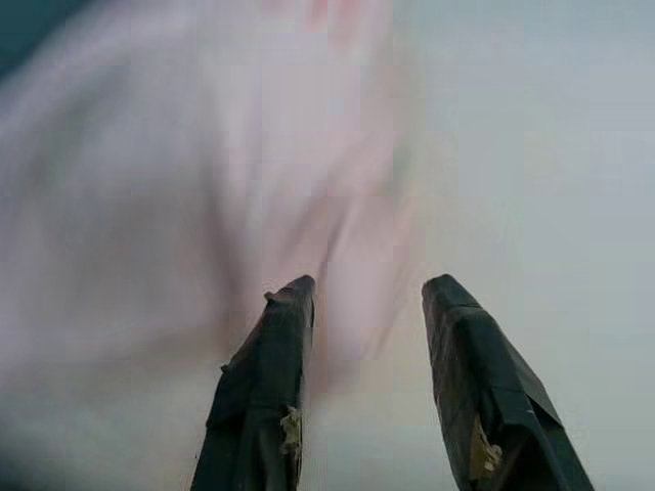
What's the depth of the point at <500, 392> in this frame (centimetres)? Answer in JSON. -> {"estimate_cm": 6.8}
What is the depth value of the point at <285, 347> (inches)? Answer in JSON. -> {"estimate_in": 3.0}
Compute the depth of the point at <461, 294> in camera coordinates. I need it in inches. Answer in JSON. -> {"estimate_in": 3.7}
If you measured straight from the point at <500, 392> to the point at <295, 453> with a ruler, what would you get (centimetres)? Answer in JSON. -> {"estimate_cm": 3.7}
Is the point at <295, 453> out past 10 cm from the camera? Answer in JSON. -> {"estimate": false}
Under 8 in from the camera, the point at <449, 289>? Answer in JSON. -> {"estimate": true}
